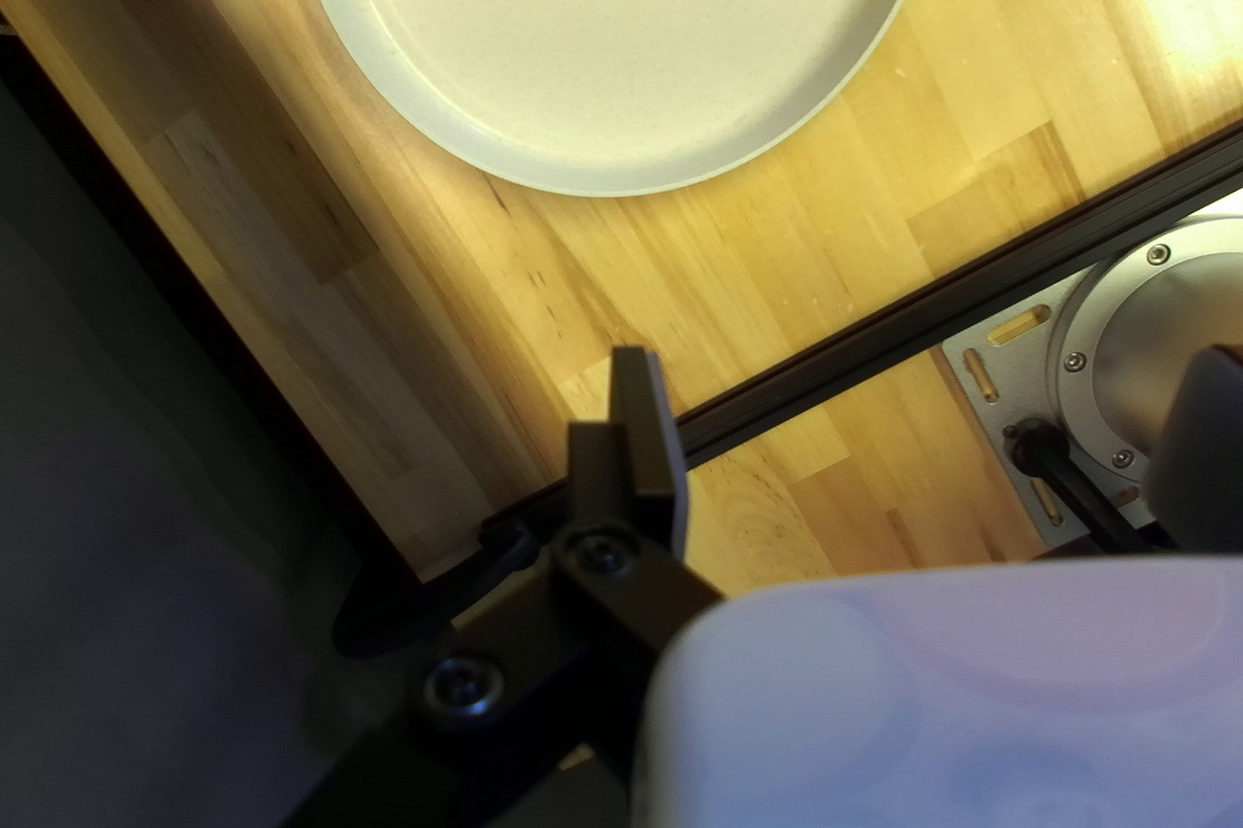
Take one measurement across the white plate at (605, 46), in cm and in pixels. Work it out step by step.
True span ≈ 21.3 cm
Opposite edges: (349, 51), (869, 51)
Apparent span = 869 - 349 = 520 px
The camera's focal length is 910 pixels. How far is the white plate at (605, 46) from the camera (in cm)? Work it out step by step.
Distance = focal length · true span / apparent span = 910 · 21.3 / 520 = 37.3 cm
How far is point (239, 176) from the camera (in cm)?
41.5
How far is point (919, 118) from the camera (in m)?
0.388
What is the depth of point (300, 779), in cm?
44.0
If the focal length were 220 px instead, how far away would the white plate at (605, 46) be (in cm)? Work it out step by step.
Distance = focal length · true span / apparent span = 220 · 21.3 / 520 = 9.0 cm
